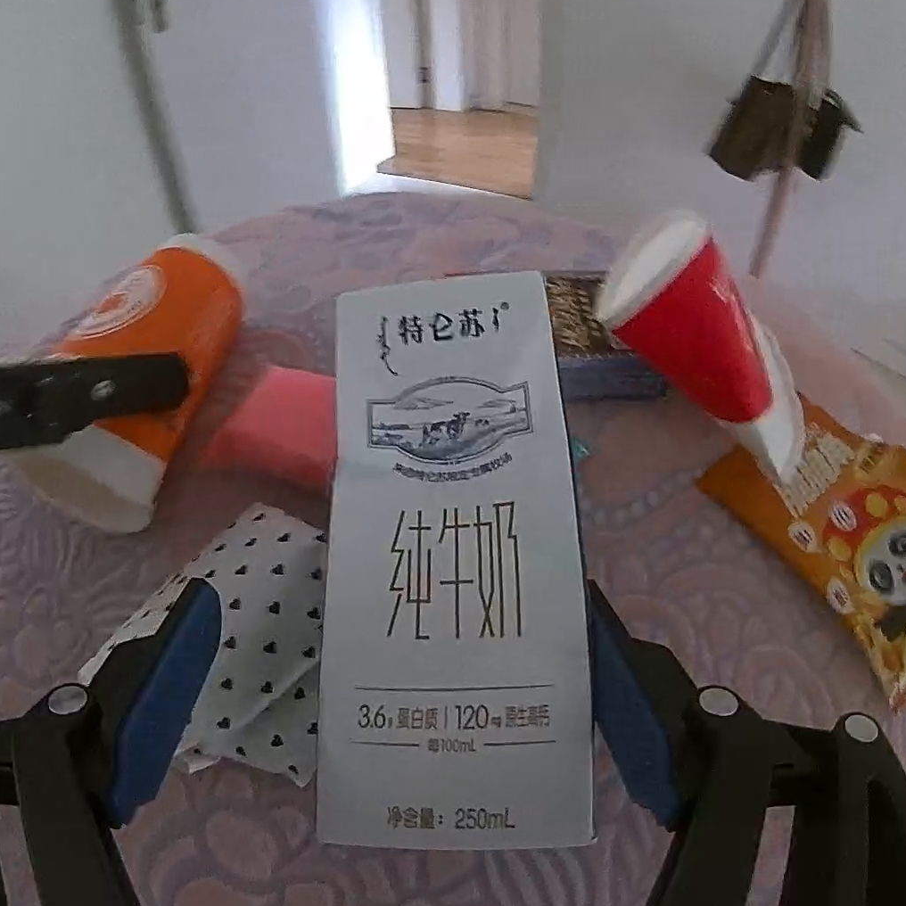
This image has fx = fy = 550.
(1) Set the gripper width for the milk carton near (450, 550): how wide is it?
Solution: Around 0.052 m.
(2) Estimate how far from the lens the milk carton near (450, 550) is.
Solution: Around 0.109 m.
